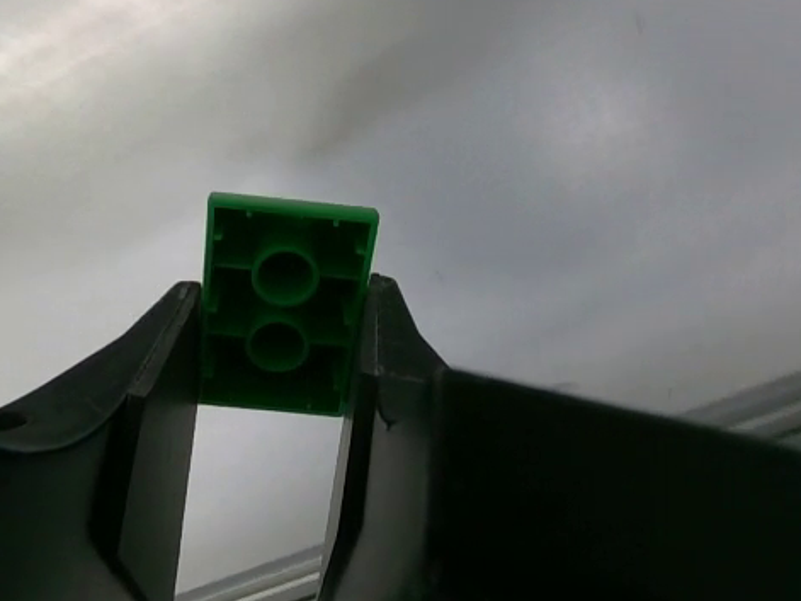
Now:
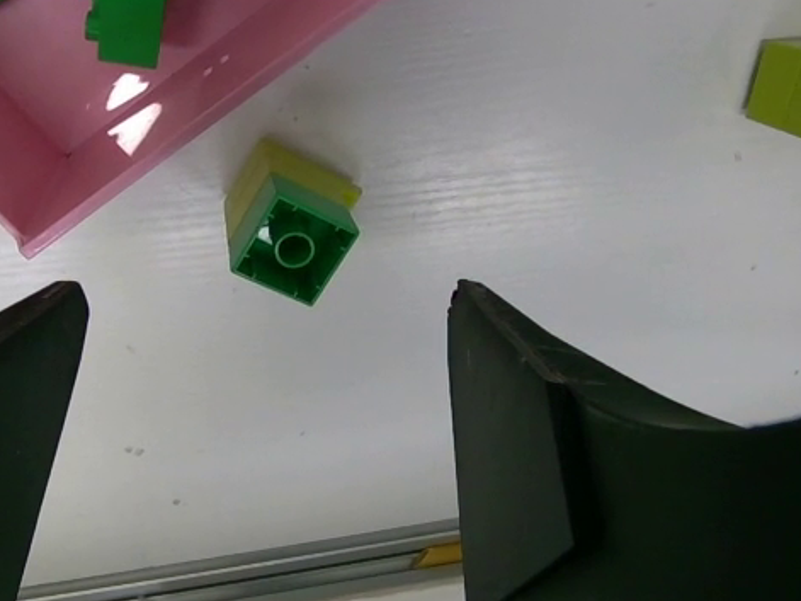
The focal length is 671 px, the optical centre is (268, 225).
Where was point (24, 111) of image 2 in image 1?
out of view
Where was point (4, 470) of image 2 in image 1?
on the gripper
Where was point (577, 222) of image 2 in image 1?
[253, 31]
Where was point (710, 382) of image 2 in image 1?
[672, 214]
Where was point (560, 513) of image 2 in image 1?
on the gripper
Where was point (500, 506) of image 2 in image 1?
on the gripper
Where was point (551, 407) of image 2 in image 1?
on the gripper
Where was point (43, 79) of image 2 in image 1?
out of view
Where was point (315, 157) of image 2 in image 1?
out of view
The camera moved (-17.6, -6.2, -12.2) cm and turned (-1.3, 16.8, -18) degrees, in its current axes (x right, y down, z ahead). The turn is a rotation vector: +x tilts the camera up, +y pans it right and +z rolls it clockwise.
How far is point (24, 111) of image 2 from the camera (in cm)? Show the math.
Same point in image 1: out of view, so can't triangulate
Estimated depth ≈ 24.6 cm
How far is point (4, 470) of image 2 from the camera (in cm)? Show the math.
Same point in image 1: it moves with the camera, so can't triangulate
Estimated depth ≈ 11.0 cm
